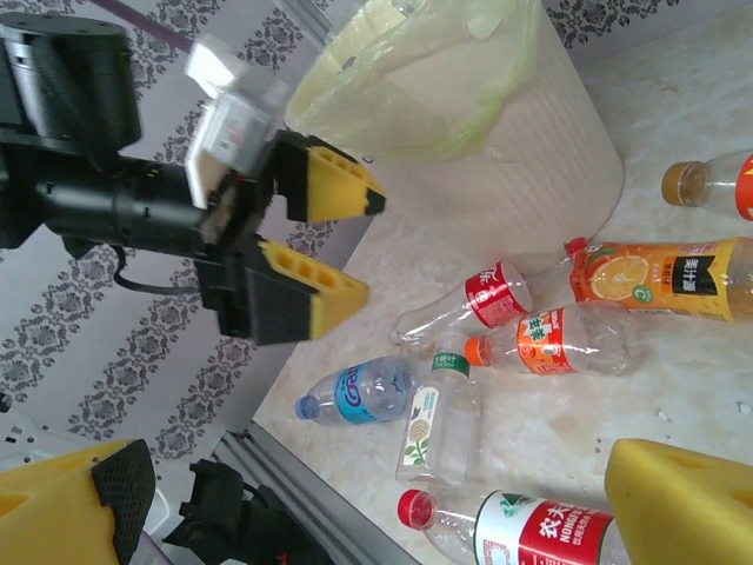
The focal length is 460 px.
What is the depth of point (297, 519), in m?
0.572
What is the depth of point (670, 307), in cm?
35.6
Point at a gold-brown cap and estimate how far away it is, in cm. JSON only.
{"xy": [673, 177], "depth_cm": 41.4}
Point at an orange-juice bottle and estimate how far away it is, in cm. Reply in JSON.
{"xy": [718, 185], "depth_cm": 37.3}
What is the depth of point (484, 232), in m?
0.480
